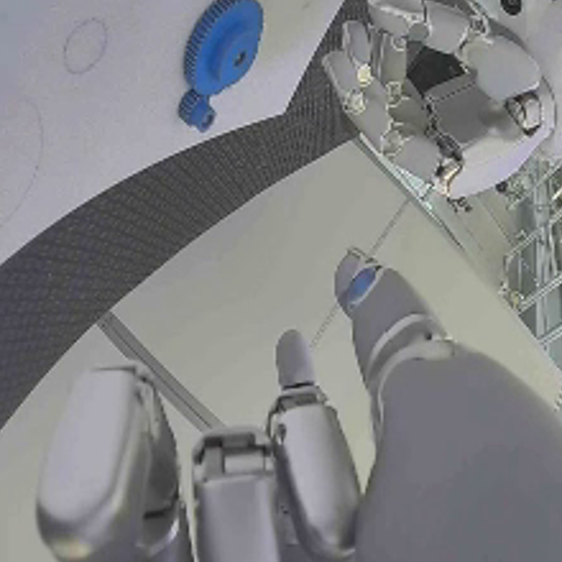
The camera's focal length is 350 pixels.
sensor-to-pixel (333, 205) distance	110.3 cm
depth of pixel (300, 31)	29.2 cm
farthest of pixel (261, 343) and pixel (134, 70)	pixel (261, 343)
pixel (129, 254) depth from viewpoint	30.3 cm
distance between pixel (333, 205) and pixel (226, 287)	41.0 cm
